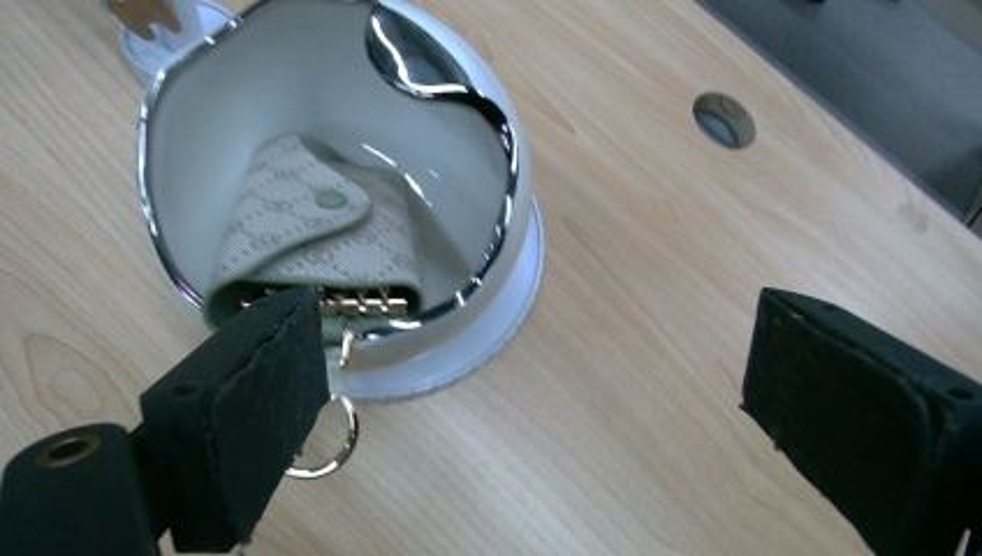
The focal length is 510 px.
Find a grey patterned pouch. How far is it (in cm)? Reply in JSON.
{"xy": [318, 230], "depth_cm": 15.8}
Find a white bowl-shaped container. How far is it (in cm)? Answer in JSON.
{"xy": [348, 75], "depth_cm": 20.6}
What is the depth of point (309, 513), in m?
0.203
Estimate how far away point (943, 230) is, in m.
0.359
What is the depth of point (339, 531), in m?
0.203
